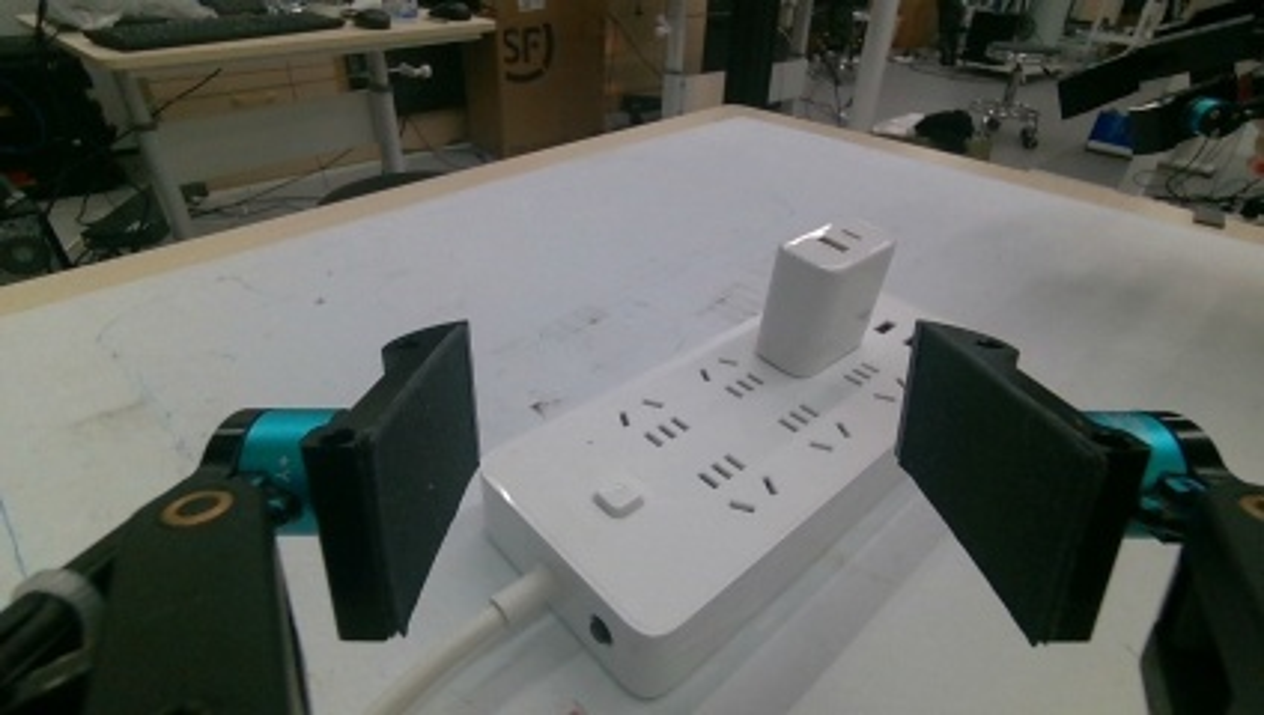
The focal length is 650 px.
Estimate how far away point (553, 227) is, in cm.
44.6
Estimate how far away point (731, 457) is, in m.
0.217
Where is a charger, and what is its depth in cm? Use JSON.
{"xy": [824, 299], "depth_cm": 23.4}
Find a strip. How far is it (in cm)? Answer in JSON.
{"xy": [716, 493], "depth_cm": 20.4}
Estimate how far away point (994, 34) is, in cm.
348.1
